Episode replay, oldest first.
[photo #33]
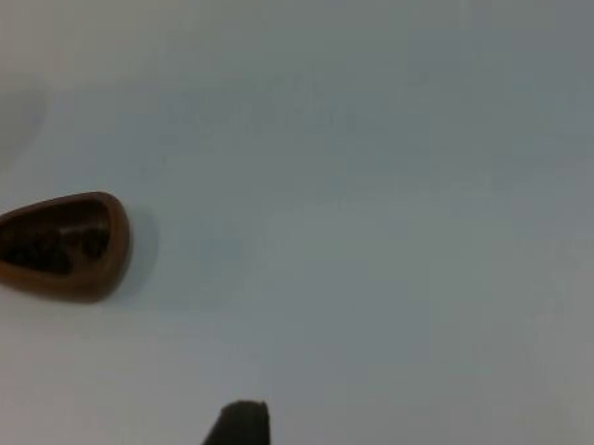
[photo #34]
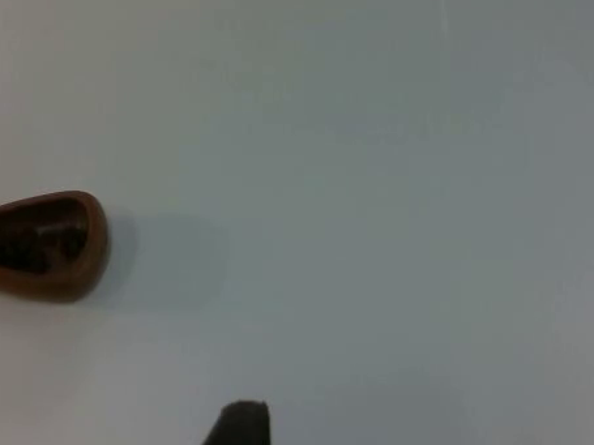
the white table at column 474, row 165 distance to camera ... 21.3 inches.
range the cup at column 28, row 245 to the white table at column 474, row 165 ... 11.5 inches.
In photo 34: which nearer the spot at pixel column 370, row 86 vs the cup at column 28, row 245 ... The cup at column 28, row 245.
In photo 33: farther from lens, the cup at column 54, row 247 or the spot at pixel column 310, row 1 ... The spot at pixel column 310, row 1.
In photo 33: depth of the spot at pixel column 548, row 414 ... 16.3 inches.
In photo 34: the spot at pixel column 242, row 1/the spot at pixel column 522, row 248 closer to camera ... The spot at pixel column 522, row 248.
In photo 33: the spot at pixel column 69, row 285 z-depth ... 18.1 inches.
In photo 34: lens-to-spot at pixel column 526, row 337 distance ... 17.6 inches.
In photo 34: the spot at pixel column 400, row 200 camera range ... 20.5 inches.
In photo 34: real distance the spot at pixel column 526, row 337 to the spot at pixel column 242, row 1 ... 15.0 inches.
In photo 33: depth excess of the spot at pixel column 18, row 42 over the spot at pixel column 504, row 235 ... 6.2 inches.
